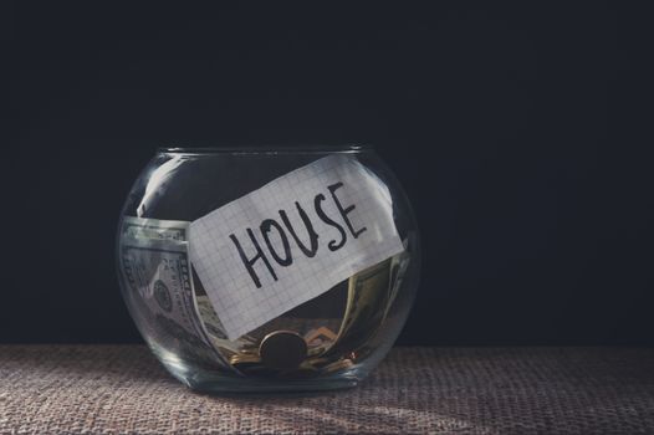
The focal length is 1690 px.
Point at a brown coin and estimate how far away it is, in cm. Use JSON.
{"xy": [282, 349], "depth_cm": 79.2}
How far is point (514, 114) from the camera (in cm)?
93.1
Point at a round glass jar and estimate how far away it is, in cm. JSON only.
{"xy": [296, 230], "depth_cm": 79.5}
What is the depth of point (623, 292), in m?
0.941
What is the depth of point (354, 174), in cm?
81.0
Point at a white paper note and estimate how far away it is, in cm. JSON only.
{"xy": [291, 241], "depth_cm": 79.3}
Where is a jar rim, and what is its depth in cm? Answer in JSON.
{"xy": [269, 149], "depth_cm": 81.1}
